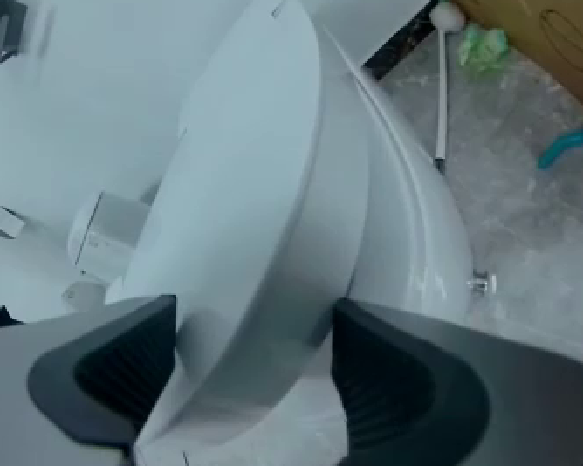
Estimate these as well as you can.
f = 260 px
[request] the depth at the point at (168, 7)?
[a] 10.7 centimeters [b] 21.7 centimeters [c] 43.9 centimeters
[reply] [c]
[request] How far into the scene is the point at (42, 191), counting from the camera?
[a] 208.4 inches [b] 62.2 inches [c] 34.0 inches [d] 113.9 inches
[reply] [c]
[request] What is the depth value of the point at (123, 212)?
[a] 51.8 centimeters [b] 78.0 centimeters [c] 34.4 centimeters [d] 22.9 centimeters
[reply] [b]
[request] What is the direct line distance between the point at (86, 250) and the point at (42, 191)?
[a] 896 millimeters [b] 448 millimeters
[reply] [b]
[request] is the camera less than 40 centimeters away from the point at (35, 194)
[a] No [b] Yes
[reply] [a]
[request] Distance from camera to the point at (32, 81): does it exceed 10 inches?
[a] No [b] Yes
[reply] [b]
